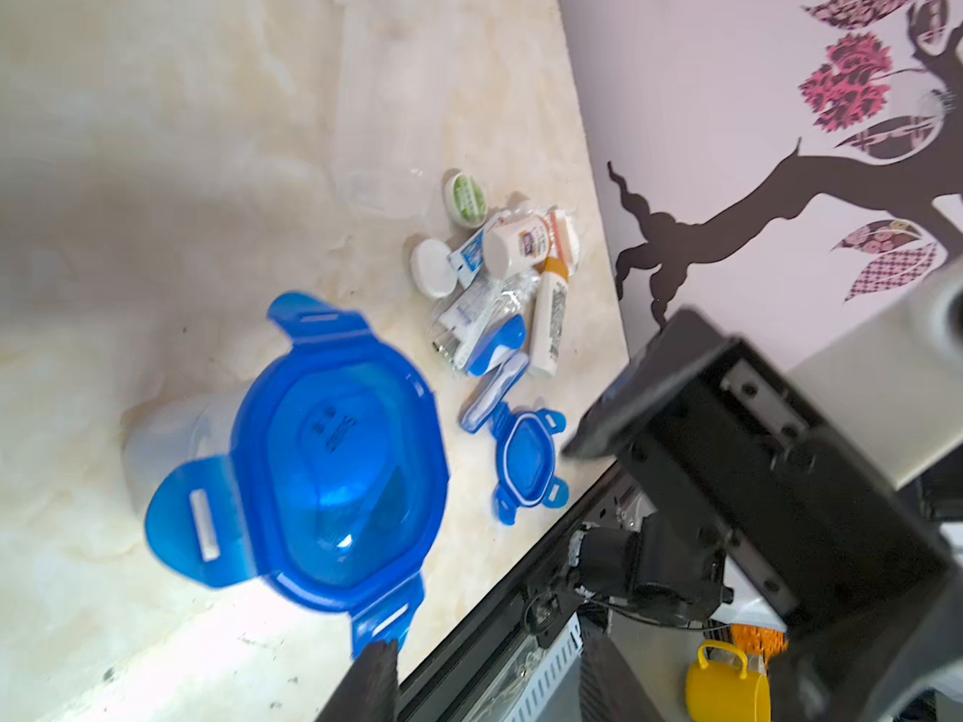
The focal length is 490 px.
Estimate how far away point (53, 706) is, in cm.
21.4
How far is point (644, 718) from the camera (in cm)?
7.2
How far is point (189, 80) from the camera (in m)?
0.275
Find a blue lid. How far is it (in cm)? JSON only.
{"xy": [334, 472], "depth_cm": 16.3}
